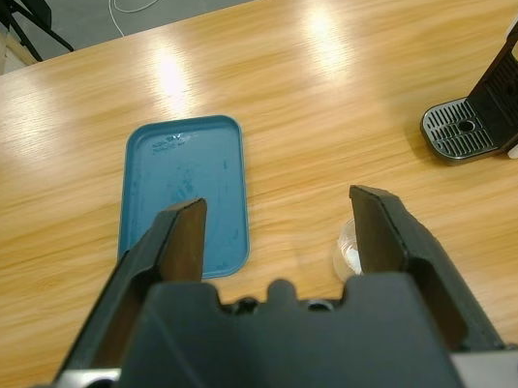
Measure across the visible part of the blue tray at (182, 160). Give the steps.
Actual size ≈ 17.1 cm
Edges: (123, 196), (245, 196)
Size in the image = 245 − 123 = 122 px
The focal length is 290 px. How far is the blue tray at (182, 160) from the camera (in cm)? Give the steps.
Depth = focal length × actual size ÷ size in the image = 290 × 17.1 ÷ 122 = 40.6 cm
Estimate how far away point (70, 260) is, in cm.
38.5
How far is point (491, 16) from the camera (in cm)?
45.3
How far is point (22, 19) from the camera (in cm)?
159.8
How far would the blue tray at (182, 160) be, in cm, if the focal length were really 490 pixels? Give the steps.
Depth = focal length × actual size ÷ size in the image = 490 × 17.1 ÷ 122 = 68.7 cm
